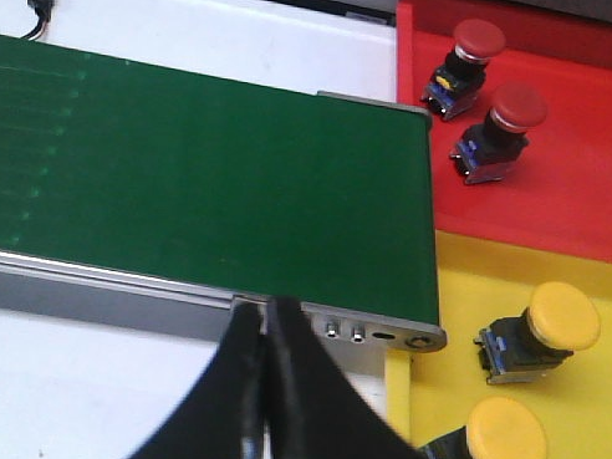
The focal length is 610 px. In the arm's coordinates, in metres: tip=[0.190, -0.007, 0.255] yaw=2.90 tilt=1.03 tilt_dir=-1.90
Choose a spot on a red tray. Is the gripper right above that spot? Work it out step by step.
Red tray: pixel (591, 183)
Going straight down, the gripper lands: below the picture
Error right in the picture ≈ 0.281 m
Error up in the picture ≈ 0.243 m
Picture right, in the arm's axes = (cos(yaw), sin(yaw)) = (cos(2.90), sin(2.90)) = (-0.971, 0.239)
Picture up, in the arm's axes = (-sin(yaw), cos(yaw)) = (-0.239, -0.971)
Move = error right × picture right + error up × picture up = 0.281 × (-0.971, 0.239) + 0.243 × (-0.239, -0.971) = (-0.331, -0.169) m
New position = tip + move = (0.190, -0.007) + (-0.331, -0.169) = (-0.141, -0.176) m
Distance to move = √((-0.331)² + (-0.169)²) = 0.372 m
Lined up (within 0.02 m)? 0.372 ≥ 0.02, so no
